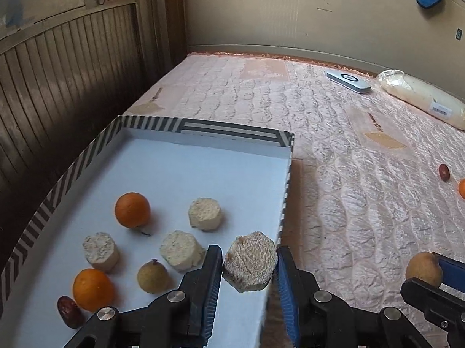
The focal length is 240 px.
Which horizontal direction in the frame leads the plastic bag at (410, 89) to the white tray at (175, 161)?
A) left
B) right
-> A
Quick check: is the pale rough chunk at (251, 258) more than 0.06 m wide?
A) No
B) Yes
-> A
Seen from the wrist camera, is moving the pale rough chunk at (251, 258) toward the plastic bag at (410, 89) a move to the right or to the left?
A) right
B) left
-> A
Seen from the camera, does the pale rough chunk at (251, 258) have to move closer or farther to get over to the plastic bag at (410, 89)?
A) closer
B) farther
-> B
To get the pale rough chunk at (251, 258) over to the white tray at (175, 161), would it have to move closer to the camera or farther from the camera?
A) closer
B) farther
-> B
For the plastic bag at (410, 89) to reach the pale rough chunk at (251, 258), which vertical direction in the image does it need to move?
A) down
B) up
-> A
